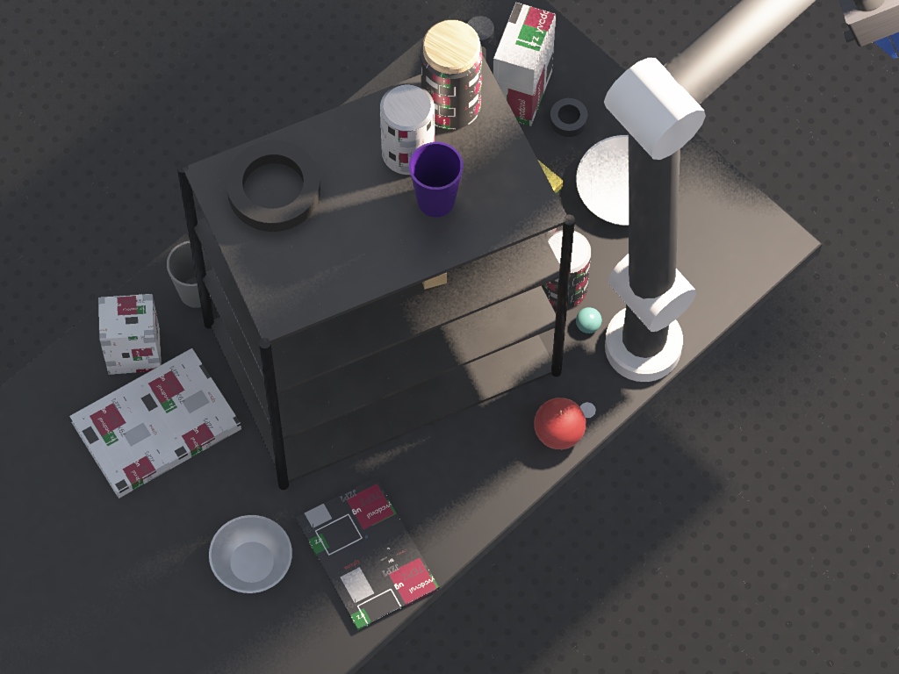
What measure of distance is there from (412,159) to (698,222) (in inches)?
28.03

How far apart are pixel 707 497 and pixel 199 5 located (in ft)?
4.198

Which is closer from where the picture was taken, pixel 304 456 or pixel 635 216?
pixel 635 216

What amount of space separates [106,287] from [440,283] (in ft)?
4.454

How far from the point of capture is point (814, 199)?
5082mm

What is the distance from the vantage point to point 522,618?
4762mm

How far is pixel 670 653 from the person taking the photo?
4.738 m

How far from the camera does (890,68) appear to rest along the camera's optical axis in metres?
5.192

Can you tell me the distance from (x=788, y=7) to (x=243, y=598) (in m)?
1.083

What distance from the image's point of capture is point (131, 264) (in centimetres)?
502.8

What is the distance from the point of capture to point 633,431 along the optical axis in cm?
490.0

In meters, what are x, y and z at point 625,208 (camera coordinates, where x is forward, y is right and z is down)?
(4.174, 0.249, -0.182)

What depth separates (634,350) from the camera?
403.2 centimetres

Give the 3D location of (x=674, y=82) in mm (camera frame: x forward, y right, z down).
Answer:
(3404, 260, -294)

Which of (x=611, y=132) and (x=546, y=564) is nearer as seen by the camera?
(x=611, y=132)

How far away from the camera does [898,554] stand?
15.780 ft

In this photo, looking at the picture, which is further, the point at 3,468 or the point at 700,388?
the point at 700,388
